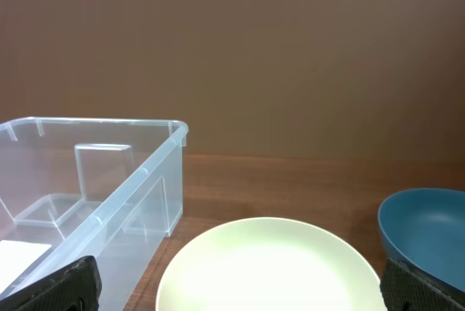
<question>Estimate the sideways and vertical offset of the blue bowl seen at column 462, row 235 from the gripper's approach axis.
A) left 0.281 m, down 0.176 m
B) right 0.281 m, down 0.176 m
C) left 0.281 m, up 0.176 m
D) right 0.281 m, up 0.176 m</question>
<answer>B) right 0.281 m, down 0.176 m</answer>
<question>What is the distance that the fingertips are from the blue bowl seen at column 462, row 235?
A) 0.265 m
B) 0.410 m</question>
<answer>B) 0.410 m</answer>
